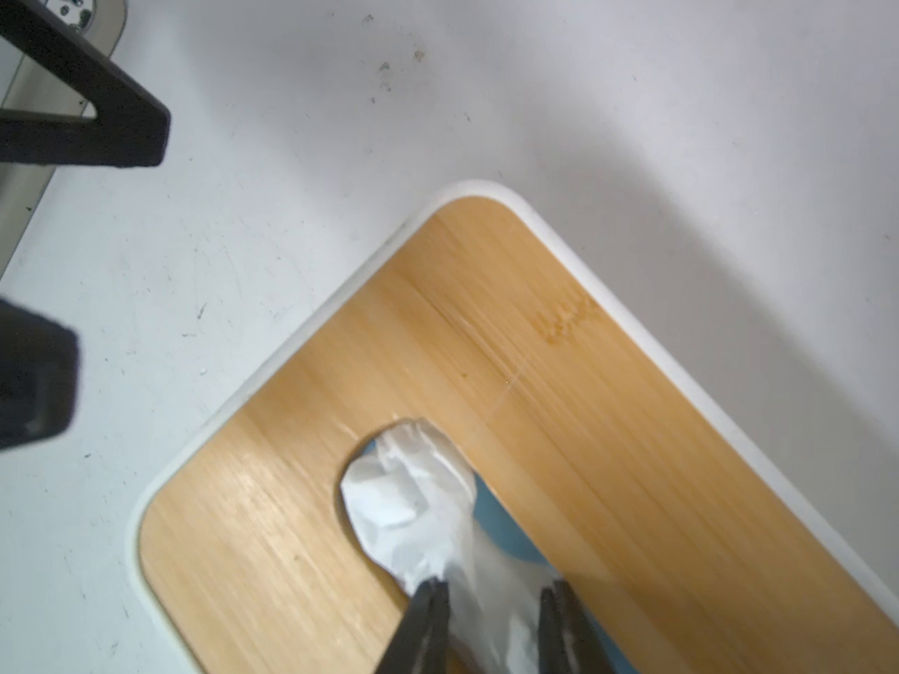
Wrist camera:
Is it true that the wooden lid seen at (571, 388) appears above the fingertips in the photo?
Yep
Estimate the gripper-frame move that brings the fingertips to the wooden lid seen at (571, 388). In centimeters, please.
Right: 1.7 cm, up: 3.7 cm and forward: 1.8 cm
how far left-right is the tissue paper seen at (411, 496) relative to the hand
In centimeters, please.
Left: 1.5 cm
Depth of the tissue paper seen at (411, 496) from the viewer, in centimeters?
9.4 cm
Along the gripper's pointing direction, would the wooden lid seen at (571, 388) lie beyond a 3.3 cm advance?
Nope
